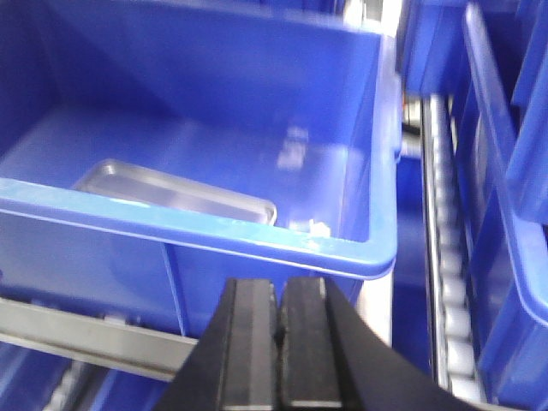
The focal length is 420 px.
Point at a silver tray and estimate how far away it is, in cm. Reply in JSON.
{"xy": [115, 179], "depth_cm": 53.0}
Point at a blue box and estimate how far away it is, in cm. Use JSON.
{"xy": [263, 103], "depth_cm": 57.8}
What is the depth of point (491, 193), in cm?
37.8
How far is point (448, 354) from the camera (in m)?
0.393
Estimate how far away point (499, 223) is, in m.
0.359
